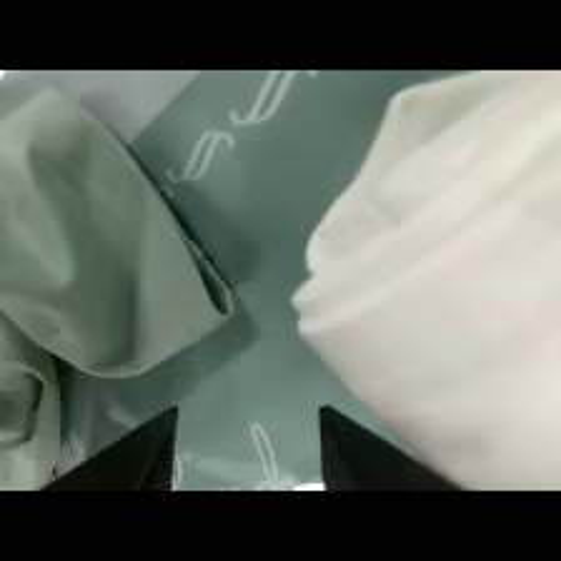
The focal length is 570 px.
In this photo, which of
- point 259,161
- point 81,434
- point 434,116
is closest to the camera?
point 434,116

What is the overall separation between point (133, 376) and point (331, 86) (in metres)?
0.170

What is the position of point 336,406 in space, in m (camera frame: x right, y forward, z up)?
(0.032, 0.200, -0.033)

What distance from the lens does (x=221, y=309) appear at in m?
0.210

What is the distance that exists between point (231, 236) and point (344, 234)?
2.62 inches

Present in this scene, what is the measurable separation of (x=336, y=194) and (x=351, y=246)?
36mm

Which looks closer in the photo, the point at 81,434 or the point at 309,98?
the point at 309,98

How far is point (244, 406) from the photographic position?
230 mm

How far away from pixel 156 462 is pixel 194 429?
10.0 cm

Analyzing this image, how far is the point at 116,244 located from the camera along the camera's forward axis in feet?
0.701

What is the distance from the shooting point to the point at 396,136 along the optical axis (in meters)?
0.130

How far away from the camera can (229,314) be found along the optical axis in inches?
8.17

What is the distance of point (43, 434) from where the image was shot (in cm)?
33.0

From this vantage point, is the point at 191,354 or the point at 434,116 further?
the point at 191,354

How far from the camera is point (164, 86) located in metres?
0.186

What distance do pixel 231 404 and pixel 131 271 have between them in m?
0.067

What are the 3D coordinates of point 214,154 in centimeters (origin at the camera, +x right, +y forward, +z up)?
(-0.9, 18.4, 5.1)

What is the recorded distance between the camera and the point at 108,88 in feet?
0.658

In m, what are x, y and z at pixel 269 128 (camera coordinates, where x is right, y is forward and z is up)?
(0.008, 0.168, 0.054)

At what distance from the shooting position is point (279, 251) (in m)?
0.185

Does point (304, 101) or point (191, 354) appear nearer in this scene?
point (304, 101)

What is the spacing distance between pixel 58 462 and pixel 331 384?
222 mm

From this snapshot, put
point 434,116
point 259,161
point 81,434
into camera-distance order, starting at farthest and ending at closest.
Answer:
point 81,434 → point 259,161 → point 434,116
